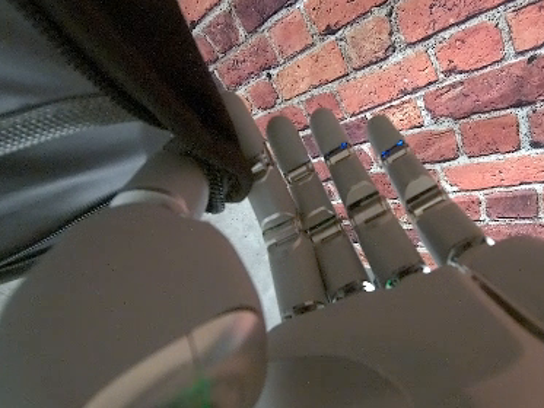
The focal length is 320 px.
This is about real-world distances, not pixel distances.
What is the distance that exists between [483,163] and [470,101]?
107 mm

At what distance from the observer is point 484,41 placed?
42.8 centimetres

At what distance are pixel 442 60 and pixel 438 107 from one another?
7.6 cm

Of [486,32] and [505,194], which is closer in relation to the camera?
[486,32]

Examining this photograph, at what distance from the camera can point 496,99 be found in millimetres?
465

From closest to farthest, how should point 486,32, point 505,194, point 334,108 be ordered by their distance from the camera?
point 486,32
point 505,194
point 334,108

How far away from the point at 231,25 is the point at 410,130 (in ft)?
1.34

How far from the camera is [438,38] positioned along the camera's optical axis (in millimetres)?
459

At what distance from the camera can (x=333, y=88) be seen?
621mm

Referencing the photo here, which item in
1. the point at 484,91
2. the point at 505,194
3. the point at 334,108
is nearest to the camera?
the point at 484,91

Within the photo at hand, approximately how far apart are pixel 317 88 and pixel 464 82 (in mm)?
270

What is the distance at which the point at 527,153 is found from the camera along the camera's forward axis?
1.548 feet

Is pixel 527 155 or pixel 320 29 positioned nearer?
pixel 527 155

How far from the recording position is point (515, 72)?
42.9 centimetres

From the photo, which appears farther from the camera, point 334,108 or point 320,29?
point 334,108

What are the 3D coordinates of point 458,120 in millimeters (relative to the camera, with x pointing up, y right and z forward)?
(131, 319, 519)

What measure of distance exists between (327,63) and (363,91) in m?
0.08

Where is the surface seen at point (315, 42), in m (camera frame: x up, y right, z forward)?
(0.265, 0.082, 0.587)

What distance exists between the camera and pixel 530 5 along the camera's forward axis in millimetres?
375

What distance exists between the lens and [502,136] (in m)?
0.48

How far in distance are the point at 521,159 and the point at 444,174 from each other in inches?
5.09

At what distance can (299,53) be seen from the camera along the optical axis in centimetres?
62.3

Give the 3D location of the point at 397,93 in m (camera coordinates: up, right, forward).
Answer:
(0.177, 0.222, 0.551)
